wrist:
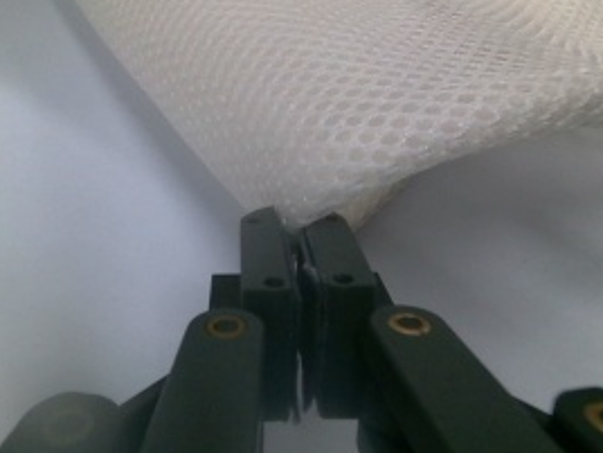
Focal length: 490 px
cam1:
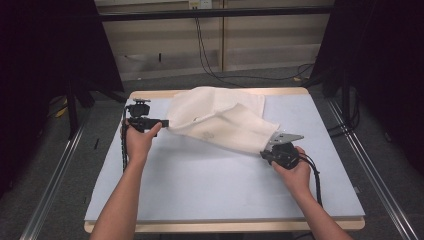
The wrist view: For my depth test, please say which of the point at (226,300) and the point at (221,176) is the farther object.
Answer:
I think the point at (221,176).
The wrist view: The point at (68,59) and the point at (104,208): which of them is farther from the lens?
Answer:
The point at (68,59) is more distant.
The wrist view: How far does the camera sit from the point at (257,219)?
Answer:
Somewhere near 10 cm.
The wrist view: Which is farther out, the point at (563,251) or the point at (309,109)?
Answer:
The point at (563,251) is the farther one.
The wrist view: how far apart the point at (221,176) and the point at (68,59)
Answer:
~9 cm
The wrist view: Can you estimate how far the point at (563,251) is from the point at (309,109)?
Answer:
approx 9 cm
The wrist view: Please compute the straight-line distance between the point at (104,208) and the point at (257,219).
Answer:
They're about 7 cm apart.
